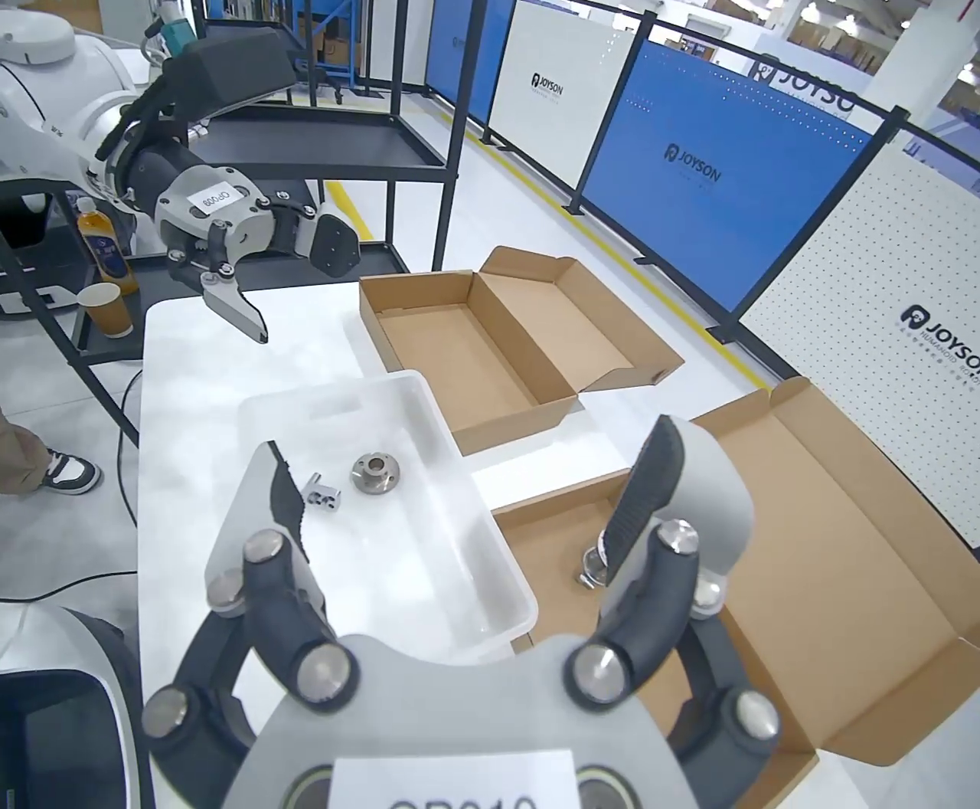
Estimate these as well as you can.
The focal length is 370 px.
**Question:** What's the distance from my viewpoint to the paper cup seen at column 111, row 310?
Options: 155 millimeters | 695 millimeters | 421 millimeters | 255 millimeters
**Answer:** 695 millimeters

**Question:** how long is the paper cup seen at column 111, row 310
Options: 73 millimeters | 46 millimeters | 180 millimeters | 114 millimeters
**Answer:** 114 millimeters

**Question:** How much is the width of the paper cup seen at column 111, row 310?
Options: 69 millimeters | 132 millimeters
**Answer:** 69 millimeters

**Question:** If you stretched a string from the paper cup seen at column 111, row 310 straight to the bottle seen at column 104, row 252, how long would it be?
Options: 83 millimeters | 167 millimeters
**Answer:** 167 millimeters

